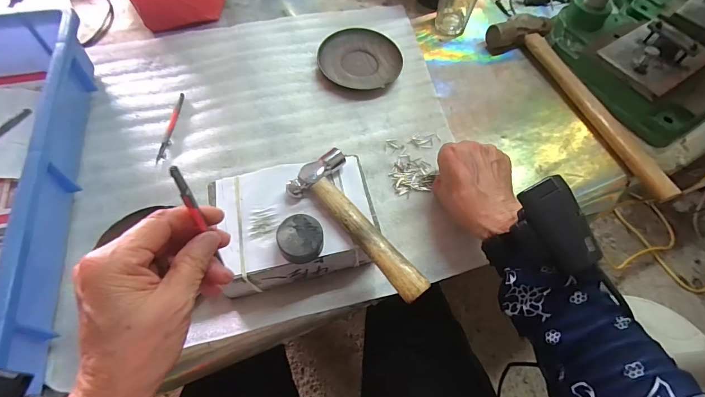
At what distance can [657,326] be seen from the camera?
85.7 cm

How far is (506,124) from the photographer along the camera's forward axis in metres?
0.476

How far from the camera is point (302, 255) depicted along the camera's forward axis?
0.954 feet

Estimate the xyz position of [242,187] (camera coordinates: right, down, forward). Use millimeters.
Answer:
(-102, -10, 334)

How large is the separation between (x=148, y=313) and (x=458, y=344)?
1.104 feet

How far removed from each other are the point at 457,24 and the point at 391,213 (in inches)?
13.91

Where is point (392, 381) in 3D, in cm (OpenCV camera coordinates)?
(4.7, 21.3, 41.9)

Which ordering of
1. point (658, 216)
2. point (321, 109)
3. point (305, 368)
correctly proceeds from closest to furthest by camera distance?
point (321, 109) < point (305, 368) < point (658, 216)

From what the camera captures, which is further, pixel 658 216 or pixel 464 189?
pixel 658 216

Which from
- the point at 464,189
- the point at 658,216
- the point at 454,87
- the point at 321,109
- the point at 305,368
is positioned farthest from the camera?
the point at 658,216

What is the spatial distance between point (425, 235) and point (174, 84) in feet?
1.231

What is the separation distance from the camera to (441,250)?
37.9cm

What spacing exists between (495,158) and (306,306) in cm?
22.9

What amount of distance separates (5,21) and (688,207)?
1.582 metres

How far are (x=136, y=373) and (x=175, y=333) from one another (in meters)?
0.026

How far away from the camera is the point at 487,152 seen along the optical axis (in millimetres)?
350

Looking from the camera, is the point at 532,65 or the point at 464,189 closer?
the point at 464,189

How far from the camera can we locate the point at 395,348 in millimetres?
441

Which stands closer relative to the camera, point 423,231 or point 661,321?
point 423,231

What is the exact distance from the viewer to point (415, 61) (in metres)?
0.509

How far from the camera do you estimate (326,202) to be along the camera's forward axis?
0.317 meters

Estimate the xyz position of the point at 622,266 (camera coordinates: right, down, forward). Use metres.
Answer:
(0.754, 0.191, 1.002)

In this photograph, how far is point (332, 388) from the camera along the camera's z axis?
0.813m
